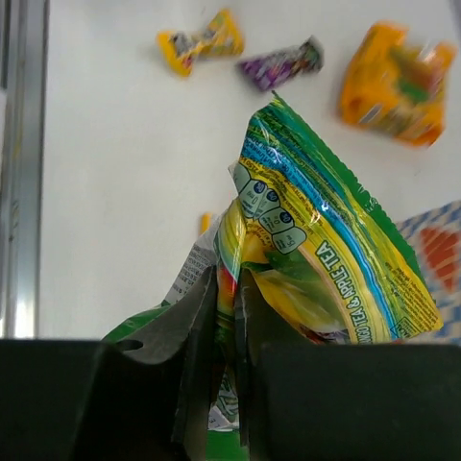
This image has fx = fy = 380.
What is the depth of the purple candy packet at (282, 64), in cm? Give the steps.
Real size ~ 4.4 cm
Endpoints: (278, 51), (287, 79)
Apparent size = sqrt((287 - 278)**2 + (79 - 51)**2) = 29 px
Distance = focal length * real size / apparent size = 380 * 4.4 / 29 = 57.7 cm
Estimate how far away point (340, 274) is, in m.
0.14
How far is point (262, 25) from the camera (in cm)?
58.1
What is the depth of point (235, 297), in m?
0.12
